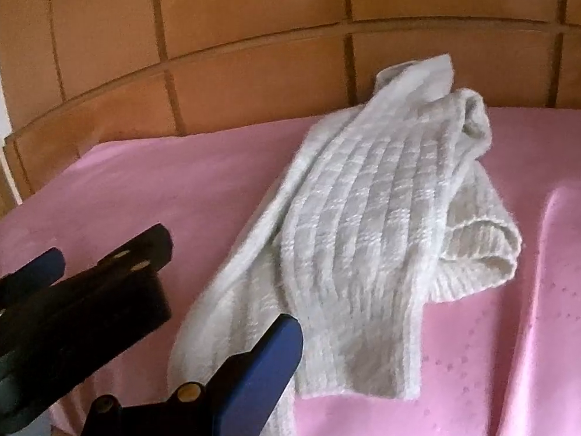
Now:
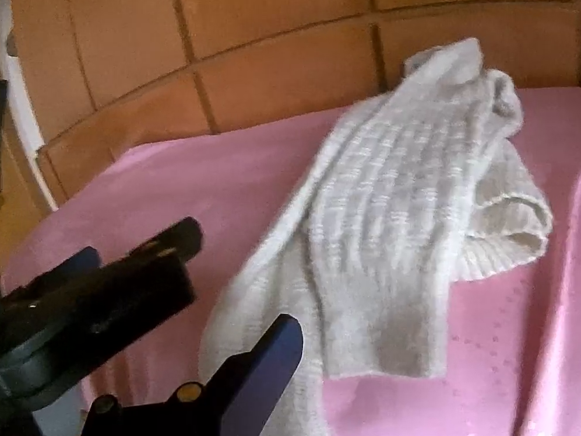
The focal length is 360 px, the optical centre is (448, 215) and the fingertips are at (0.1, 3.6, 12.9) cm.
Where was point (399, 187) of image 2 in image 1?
[371, 207]
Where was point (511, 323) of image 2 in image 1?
[481, 345]
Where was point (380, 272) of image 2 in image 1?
[353, 292]
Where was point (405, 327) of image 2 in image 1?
[379, 348]
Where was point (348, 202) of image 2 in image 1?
[320, 219]
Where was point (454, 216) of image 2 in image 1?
[428, 239]
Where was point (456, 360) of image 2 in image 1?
[428, 381]
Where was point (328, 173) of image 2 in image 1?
[300, 188]
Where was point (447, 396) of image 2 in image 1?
[419, 416]
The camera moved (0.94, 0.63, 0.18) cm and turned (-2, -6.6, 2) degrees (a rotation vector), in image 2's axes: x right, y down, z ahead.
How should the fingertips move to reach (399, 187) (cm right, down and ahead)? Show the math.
In image 1: (371, 207)
Lens distortion: small
With the camera's turn undone = (371, 207) rotated by (2, 6.6, -2) degrees = (413, 197)
Parallax in x = 413 − 399 = 14 px
Pixels from centre = 413 − 448 = -35 px
Depth = (focal length × move right − pixels from centre × move ahead) ÷ parallax = (360 × 0.94 − (-35) × 0.18) ÷ 14 = (338.4 − (-6.3)) ÷ 14 = 344.7 ÷ 14 = 24.6 cm
Right of the camera = (x − centre x) × depth ÷ focal length = (399 − 448) × 24.6 ÷ 360 = -3.3 cm
Down from the camera = (y − centre y) × depth ÷ focal length = (187 − 215) × 24.6 ÷ 360 = -1.9 cm
From the fingertips = (right, down, depth) − fingertips = (-3.3, -1.9, 24.6) − (0.1, 3.6, 12.9) = (-3.4, -5.5, 11.7) cm
If I closed now, would that point be between the fingertips? no
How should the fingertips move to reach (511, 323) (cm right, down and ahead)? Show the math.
In image 1: (481, 345)
Lens distortion: small
With the camera's turn undone = (481, 345) rotated by (2, 6.6, -2) degrees = (527, 331)
Parallax in x = 527 − 511 = 16 px
Pixels from centre = 527 − 448 = 79 px
Depth = (focal length × move right − pixels from centre × move ahead) ÷ parallax = (360 × 0.94 − 79 × 0.18) ÷ 16 = (338.4 − 14.22) ÷ 16 = 324.18 ÷ 16 = 20.3 cm
Right of the camera ≈ 3.7 cm
Down from the camera ≈ 6.3 cm
From the fingertips = (right, down, depth) − fingertips = (3.7, 6.3, 20.3) − (0.1, 3.6, 12.9) = (3.6, 2.7, 7.4) cm
If I closed now, would that point be between the fingertips? no
